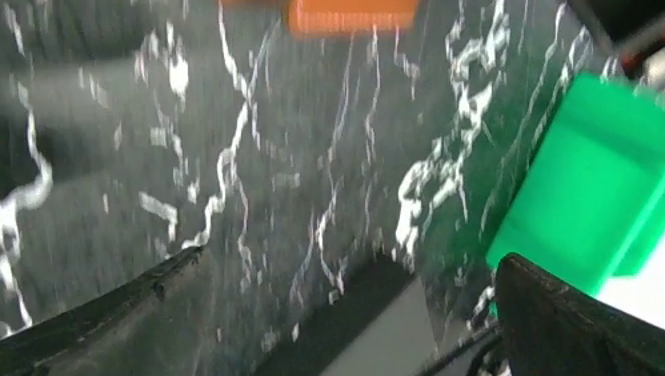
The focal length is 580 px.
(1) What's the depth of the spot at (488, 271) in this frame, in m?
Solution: 0.436 metres
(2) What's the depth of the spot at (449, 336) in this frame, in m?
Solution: 0.455 metres
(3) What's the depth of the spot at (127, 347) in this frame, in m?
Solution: 0.101 metres
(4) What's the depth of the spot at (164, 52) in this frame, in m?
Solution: 0.159 metres
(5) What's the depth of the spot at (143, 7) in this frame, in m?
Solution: 0.149 metres
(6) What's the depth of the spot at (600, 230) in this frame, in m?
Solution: 0.346 metres
